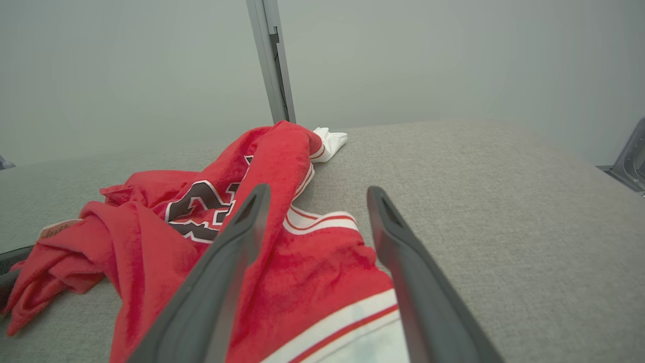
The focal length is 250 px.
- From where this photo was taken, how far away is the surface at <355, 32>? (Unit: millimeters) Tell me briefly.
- About 561 millimeters.
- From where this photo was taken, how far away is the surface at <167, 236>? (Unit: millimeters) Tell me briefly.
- About 173 millimeters.
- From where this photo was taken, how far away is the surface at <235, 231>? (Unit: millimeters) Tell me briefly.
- About 81 millimeters.
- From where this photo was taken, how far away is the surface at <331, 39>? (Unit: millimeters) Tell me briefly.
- About 571 millimeters.
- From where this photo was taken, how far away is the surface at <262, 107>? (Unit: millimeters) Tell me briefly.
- About 668 millimeters.
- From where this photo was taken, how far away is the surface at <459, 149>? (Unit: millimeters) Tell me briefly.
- About 304 millimeters.
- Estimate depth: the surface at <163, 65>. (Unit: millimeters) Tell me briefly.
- It's about 610 millimeters away.
